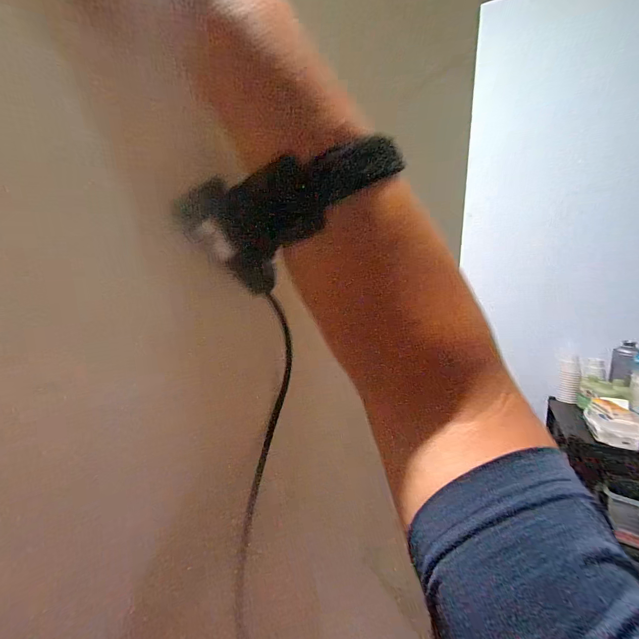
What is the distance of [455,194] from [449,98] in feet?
0.447

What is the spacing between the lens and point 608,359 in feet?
3.698

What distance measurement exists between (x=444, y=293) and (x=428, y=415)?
6.3cm

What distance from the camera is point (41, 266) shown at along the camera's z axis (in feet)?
0.692

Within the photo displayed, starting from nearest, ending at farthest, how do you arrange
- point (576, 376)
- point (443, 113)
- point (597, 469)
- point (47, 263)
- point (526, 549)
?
point (526, 549)
point (47, 263)
point (443, 113)
point (597, 469)
point (576, 376)

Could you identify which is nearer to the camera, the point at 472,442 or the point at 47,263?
the point at 472,442

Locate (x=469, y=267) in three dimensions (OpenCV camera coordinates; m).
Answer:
(0.779, -0.272, 1.737)

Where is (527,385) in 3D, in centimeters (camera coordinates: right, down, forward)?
(78.8, 24.9, 126.4)

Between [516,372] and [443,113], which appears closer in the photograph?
[443,113]

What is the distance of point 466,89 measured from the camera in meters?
0.466

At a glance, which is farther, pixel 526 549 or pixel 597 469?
pixel 597 469

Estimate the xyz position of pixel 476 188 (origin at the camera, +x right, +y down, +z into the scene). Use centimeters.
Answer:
(79.1, -66.4, 168.6)

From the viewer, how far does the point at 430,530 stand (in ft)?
0.518

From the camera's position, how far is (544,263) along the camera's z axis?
137.0 centimetres

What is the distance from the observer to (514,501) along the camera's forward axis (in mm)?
153

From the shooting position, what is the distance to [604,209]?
1.019 metres

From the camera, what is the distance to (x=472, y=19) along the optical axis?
446 millimetres

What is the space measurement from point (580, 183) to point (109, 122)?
56.14 inches

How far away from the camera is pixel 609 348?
3.682 ft

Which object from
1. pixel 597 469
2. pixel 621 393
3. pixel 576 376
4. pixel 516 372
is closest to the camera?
pixel 597 469

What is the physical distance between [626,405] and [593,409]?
0.075 m

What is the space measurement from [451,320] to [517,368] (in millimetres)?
1402

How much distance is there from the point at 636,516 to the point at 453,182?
1.011m
